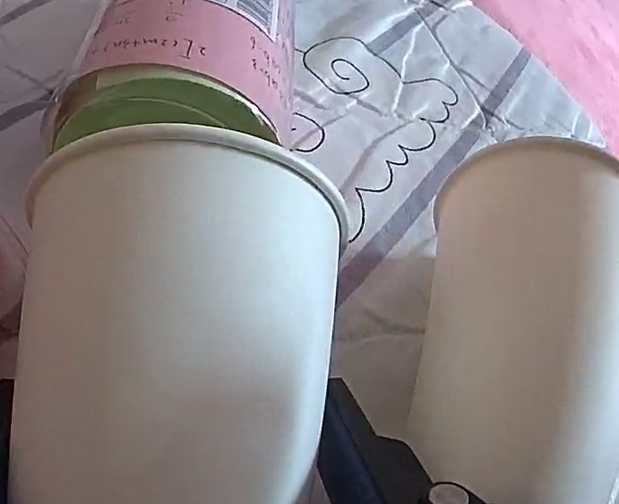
the spot at 597,217 depth estimate (inches)	4.8
the spot at 587,46 compared to the spot at 209,441, nearer	spot at 209,441
camera-nearest of the spot at 227,352 and the spot at 91,49	spot at 227,352
